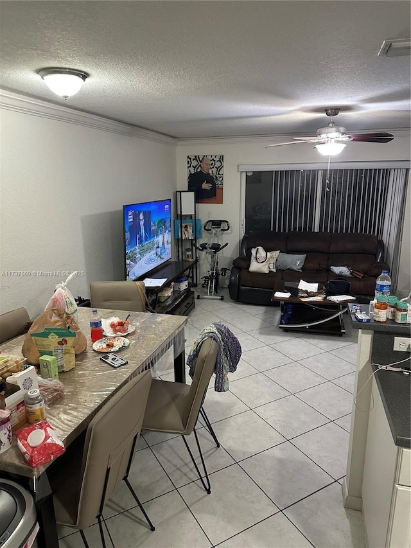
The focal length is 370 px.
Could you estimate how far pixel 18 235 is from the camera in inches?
113

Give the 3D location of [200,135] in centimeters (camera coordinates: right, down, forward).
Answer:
(-7, -208, 558)

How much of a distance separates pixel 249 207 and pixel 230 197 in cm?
35

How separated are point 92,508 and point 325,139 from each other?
3.78 m

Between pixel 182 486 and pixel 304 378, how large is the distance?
1.63m

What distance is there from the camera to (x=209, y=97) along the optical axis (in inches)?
118

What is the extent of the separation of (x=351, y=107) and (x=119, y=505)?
368 centimetres

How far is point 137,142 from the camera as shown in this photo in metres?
4.66

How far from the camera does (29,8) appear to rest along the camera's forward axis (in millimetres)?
1444

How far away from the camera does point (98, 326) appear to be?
7.67 ft

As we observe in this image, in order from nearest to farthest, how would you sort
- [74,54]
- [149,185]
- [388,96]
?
1. [74,54]
2. [388,96]
3. [149,185]

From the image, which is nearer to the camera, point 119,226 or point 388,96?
point 388,96

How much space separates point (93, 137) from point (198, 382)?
2.85 meters

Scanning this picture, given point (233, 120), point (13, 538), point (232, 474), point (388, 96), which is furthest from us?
point (233, 120)

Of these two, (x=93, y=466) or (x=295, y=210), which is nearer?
(x=93, y=466)

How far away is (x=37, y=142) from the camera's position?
119 inches

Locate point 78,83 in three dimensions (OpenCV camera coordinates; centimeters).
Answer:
(-79, -118, 231)

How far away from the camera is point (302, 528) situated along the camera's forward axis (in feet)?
6.38

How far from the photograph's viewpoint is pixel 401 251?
5.53 meters

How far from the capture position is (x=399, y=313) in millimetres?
1840

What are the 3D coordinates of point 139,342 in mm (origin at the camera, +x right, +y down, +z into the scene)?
(-413, 431, 2322)

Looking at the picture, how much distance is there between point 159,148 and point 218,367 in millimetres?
4037

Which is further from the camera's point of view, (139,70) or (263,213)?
(263,213)
